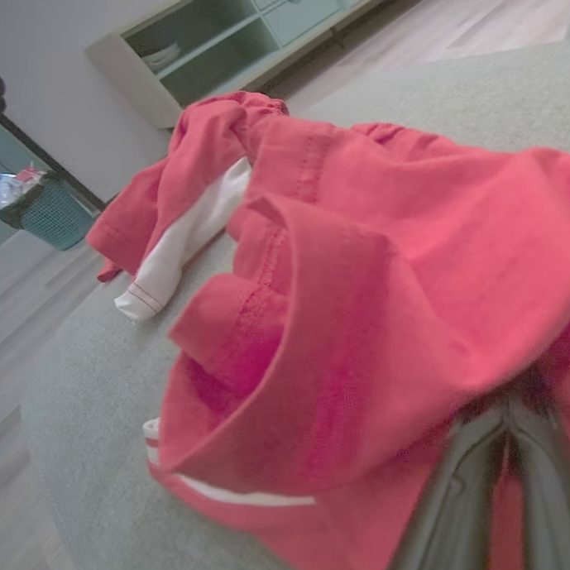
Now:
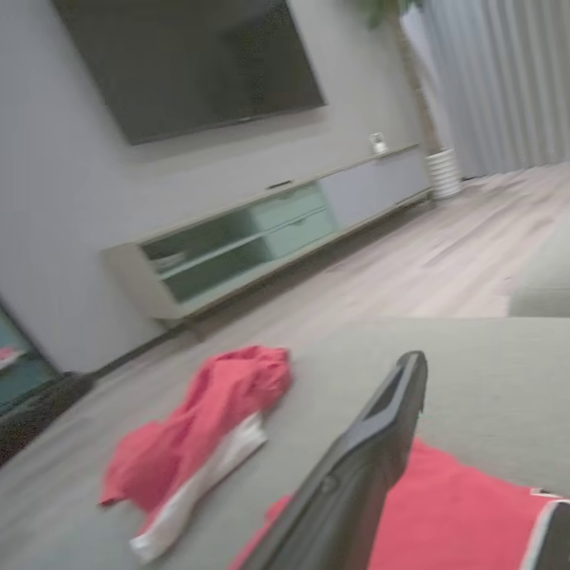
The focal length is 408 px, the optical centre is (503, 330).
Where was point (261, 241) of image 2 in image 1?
[258, 25]
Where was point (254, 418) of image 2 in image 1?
[242, 164]
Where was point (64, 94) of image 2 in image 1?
out of view
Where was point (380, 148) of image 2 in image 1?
out of view
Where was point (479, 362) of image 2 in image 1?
[534, 77]
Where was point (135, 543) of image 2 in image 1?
[118, 303]
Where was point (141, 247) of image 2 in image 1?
[127, 39]
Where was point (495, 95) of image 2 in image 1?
out of view
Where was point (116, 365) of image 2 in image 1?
hidden
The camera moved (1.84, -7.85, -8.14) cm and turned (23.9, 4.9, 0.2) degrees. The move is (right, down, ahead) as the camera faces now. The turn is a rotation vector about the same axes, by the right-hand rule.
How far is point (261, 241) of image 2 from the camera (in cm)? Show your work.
Same point in image 1: (258, 25)
Lens distortion: too large to triangulate
Depth ≈ 210.5 cm
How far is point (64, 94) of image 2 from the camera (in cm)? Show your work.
Same point in image 1: out of view, so can't triangulate
Depth ≈ 160.3 cm
